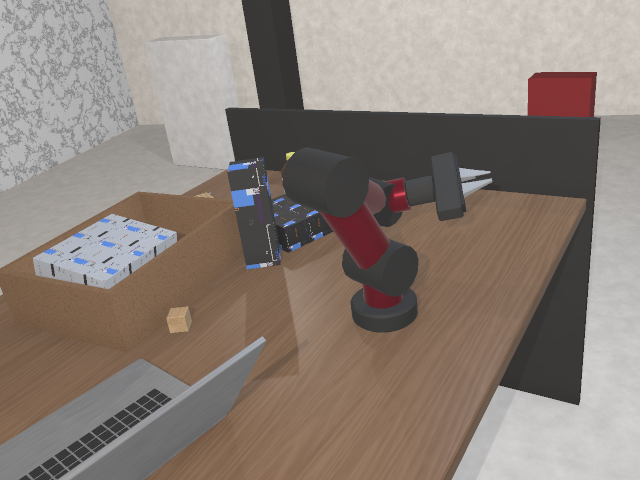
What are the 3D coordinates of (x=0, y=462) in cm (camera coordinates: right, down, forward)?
(-44.4, 30.9, 86.0)

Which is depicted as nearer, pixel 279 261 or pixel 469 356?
pixel 469 356

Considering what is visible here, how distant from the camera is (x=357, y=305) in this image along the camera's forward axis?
1.06m

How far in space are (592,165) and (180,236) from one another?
3.165 ft

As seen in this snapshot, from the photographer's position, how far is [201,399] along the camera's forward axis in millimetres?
732

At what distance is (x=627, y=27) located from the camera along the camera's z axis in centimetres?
370.2

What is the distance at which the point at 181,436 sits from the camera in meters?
0.80

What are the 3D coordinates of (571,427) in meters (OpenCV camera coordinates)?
(0.665, 0.496, 1.639)

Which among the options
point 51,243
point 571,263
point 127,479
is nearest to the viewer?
point 127,479

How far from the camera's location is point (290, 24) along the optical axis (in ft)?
14.16

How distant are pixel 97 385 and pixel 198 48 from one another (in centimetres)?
298.1

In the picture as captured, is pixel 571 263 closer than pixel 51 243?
No

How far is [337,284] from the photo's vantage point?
1.21 meters

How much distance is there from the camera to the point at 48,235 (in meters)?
3.32

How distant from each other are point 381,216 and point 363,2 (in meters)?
3.37

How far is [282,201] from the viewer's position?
147.0 cm

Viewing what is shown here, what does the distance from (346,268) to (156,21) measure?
4370mm
